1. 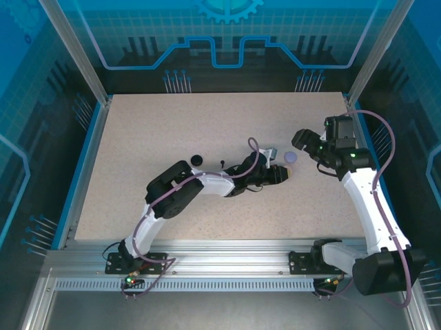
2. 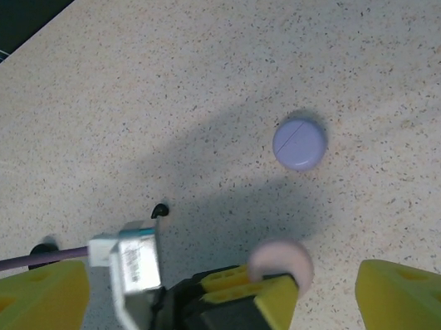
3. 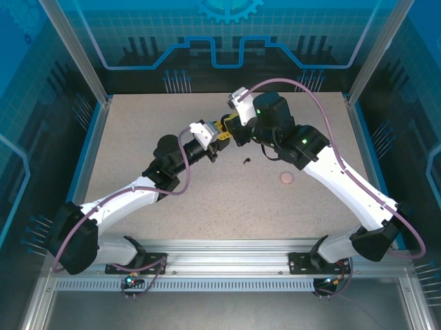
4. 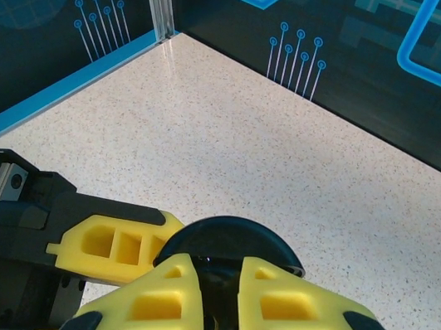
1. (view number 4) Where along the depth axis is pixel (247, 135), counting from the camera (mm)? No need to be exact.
607 mm
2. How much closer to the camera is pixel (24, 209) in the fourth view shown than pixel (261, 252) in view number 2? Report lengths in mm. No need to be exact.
117 mm
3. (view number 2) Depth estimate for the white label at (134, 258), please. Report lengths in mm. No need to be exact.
204 mm
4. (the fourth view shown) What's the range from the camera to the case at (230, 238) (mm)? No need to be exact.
102 mm
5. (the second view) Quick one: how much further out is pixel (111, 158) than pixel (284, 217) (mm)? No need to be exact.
114 mm
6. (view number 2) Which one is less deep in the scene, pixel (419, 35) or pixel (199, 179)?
pixel (419, 35)
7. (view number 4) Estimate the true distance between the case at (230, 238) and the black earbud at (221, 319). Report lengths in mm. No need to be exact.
24 mm
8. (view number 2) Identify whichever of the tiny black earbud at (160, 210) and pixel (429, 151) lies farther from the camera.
the tiny black earbud at (160, 210)
